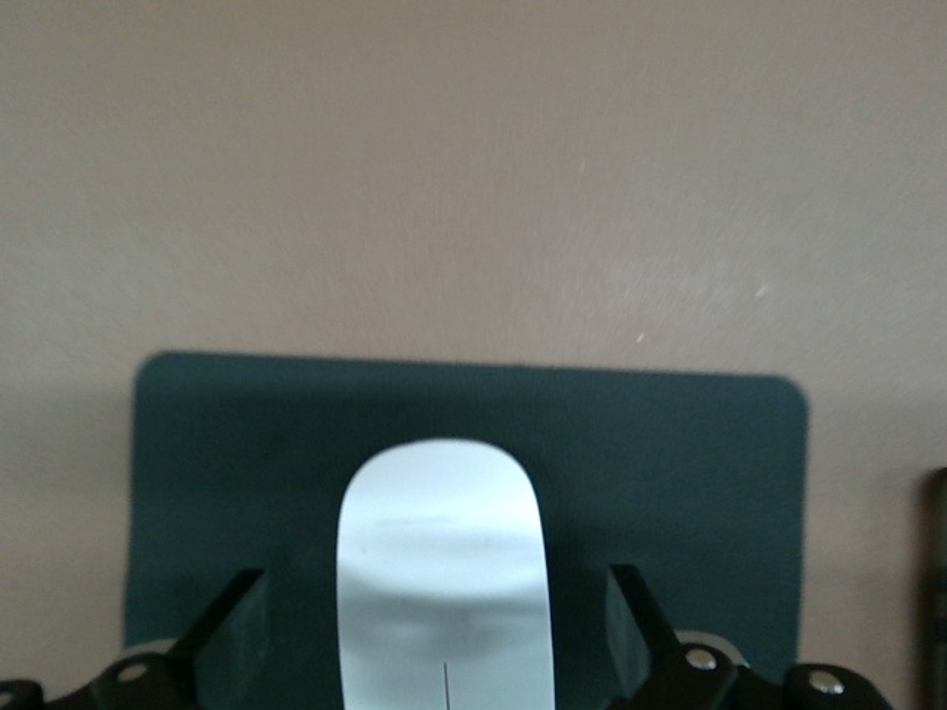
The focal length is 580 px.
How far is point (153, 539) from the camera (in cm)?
17.1
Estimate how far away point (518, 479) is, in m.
0.162
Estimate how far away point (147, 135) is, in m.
0.167
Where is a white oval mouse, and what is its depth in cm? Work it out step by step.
Pixel: (444, 577)
Edges: (336, 574), (546, 574)
Span in pixels = 546 − 336 = 210 px
Actual span ≈ 5.8 cm
Distance = focal length × actual span ÷ span in pixels = 580 × 5.8 ÷ 210 = 16.0 cm
